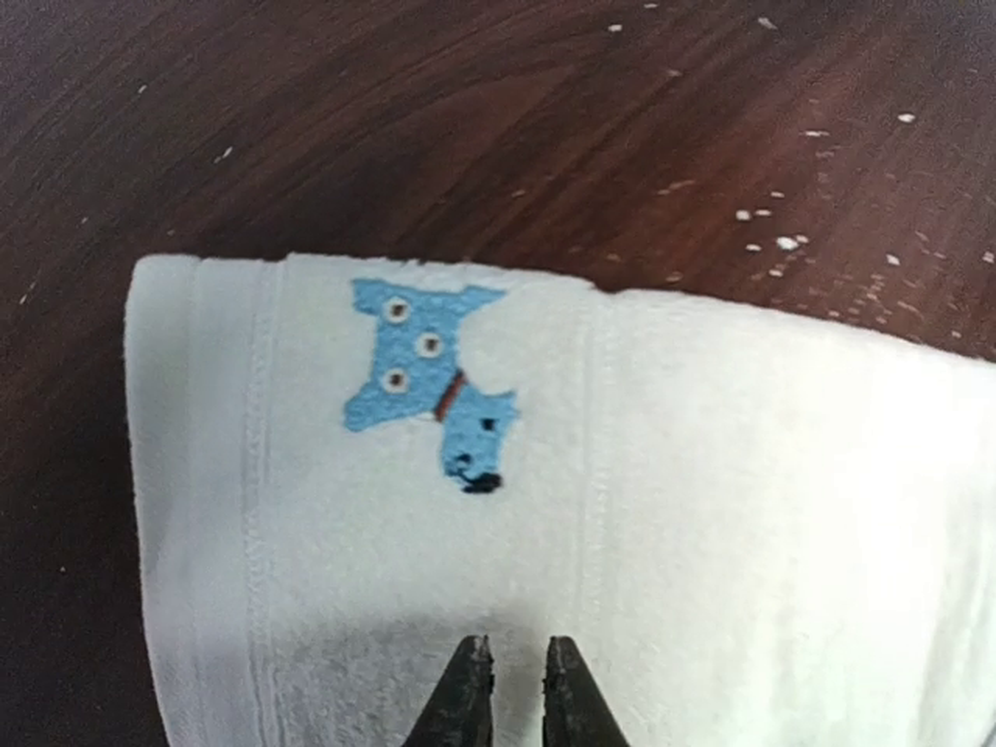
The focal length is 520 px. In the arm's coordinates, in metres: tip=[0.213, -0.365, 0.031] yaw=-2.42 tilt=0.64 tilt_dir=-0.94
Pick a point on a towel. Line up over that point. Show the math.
Towel: pixel (399, 459)
Going straight down, the gripper lands at: (515, 653)
Gap right in the picture ≈ -0.024 m
Gap up in the picture ≈ 0.040 m
Picture right, in the arm's axes = (cos(yaw), sin(yaw)) = (cos(-2.42), sin(-2.42)) = (-0.751, -0.661)
Picture up, in the arm's axes = (-sin(yaw), cos(yaw)) = (0.661, -0.751)
Move = gap right × picture right + gap up × picture up = -0.024 × (-0.751, -0.661) + 0.040 × (0.661, -0.751) = (0.044, -0.014) m
Target = tip + move = (0.213, -0.365) + (0.044, -0.014) = (0.257, -0.379) m
Length of the move = √(0.044² + (-0.014)²) = 0.046 m
Lined up before the move (within 0.02 m)? 0.046 ≥ 0.02, so no
